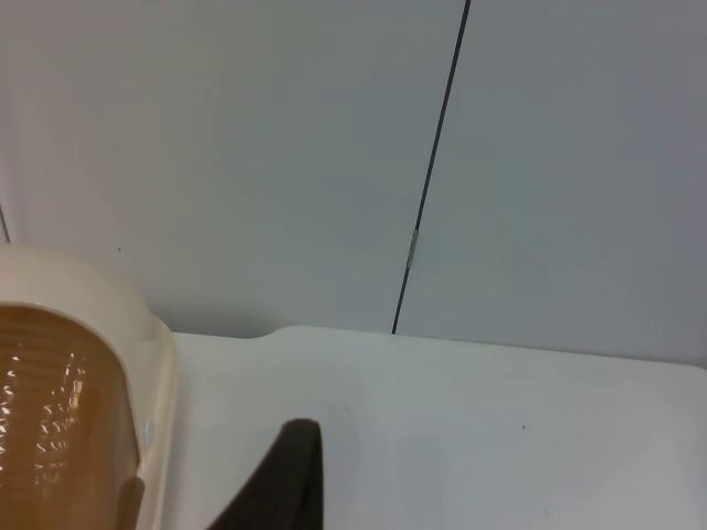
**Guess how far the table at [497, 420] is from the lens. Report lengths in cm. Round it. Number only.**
67

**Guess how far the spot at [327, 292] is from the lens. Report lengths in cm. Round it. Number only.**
71

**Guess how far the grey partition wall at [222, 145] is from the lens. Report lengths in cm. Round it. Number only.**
59

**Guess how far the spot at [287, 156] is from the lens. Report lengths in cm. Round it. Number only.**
59

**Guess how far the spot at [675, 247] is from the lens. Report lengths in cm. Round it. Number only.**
66

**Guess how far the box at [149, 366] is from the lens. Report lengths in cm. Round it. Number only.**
46

